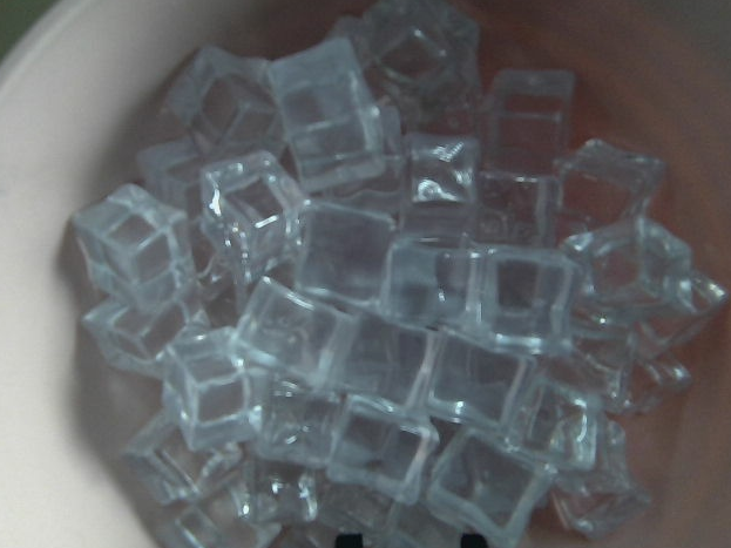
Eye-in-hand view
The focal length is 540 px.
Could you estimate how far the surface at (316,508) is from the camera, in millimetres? around 151 mm
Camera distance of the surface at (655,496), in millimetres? around 157 mm
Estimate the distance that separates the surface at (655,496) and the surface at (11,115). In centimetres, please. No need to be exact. around 19 cm
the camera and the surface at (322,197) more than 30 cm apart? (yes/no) no
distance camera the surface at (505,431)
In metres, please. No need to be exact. around 0.14 m
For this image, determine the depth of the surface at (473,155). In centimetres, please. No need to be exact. around 15 cm
